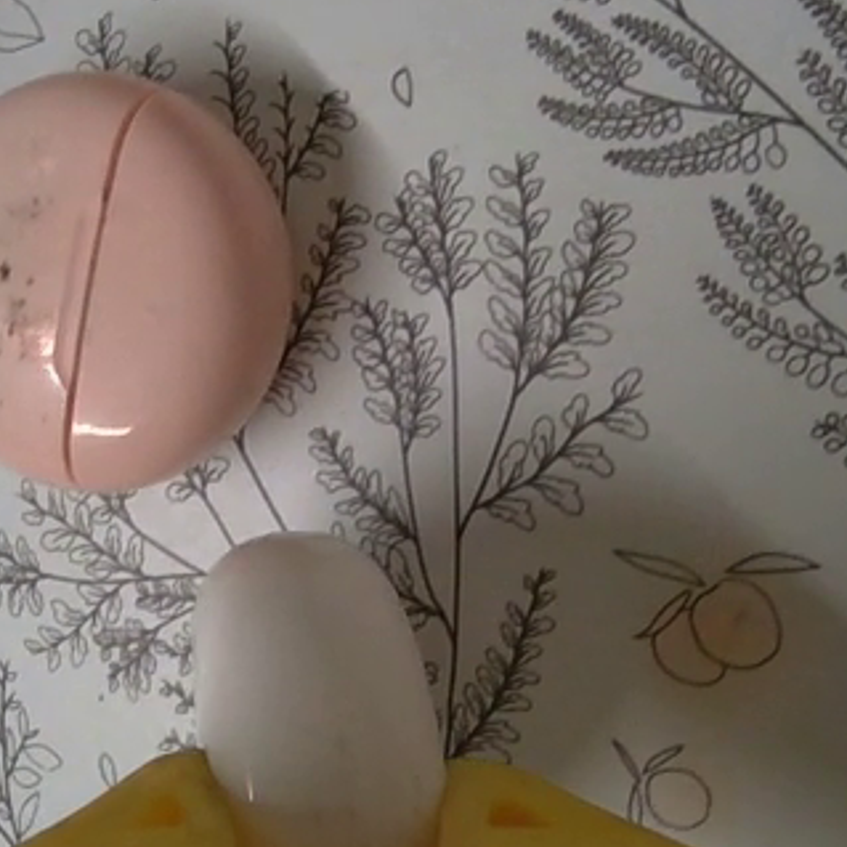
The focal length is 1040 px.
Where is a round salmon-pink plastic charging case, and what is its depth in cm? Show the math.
Location: (96, 282)
Edges: (100, 75), (100, 492)
Size in pixels = 492 - 75 = 417 px
True size ≈ 4.7 cm
Depth = focal length * true size / size in pixels = 1040 * 4.7 / 417 = 11.7 cm
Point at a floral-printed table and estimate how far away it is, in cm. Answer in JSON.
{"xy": [845, 588], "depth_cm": 10.3}
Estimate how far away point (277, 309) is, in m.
0.115
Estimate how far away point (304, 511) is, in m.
0.128
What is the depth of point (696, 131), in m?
0.105
